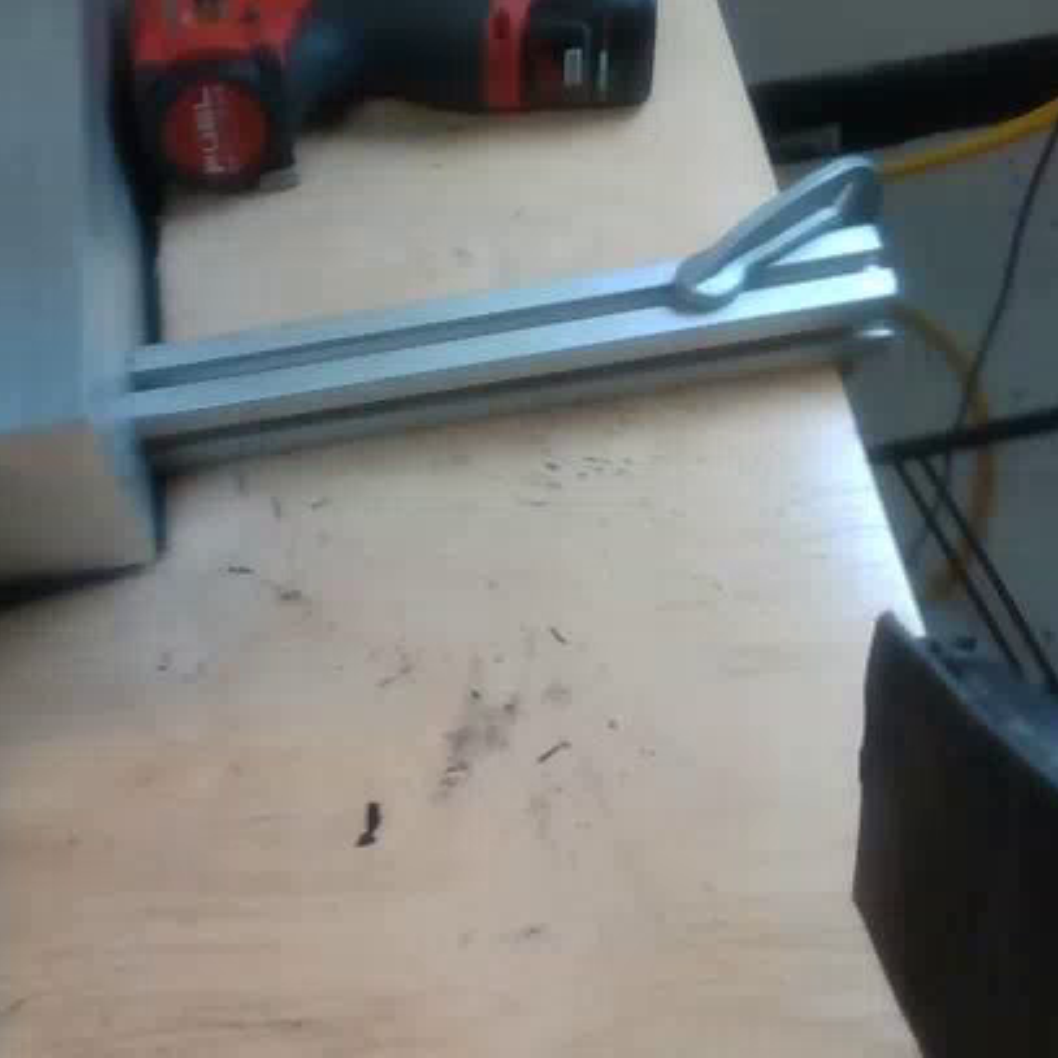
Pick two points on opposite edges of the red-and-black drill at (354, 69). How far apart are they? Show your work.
Real size ≈ 18.6 cm
Endpoints: (131, 42), (635, 103)
Size in pixels = √((635 - 131)² + (103 - 42)²) = 508 px
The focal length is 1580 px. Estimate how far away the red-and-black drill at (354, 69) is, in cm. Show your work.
Distance = focal length × real size / size in pixels = 1580 × 18.6 / 508 = 57.9 cm
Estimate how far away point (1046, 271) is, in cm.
151.5
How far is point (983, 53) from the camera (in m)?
1.236
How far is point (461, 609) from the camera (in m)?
0.485
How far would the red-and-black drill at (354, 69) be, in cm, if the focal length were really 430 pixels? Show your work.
Distance = focal length × real size / size in pixels = 430 × 18.6 / 508 = 15.7 cm
